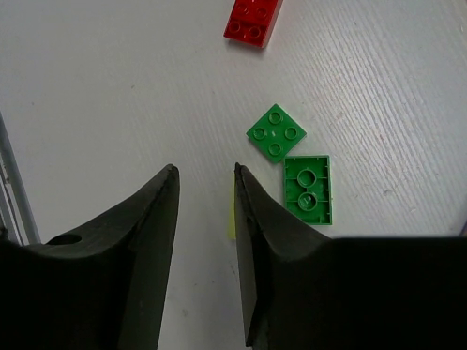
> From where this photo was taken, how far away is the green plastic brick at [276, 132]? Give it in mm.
265 mm
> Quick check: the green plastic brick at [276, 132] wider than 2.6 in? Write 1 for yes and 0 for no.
0
